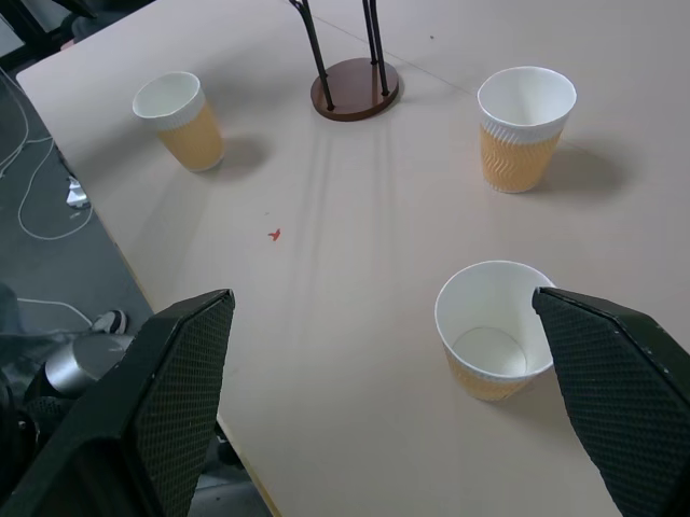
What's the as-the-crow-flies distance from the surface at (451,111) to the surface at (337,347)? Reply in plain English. The distance is about 28.3 cm.
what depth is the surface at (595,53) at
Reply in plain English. About 45.8 cm from the camera.
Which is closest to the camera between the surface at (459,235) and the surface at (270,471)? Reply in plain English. The surface at (270,471) is nearer the lens.
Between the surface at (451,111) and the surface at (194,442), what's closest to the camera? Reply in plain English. The surface at (194,442) is the nearer one.
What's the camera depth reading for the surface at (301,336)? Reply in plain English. Close to 34.6 cm.
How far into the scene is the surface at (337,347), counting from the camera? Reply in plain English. That's 33.5 cm.
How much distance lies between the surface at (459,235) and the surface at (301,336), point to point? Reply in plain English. 16.1 cm
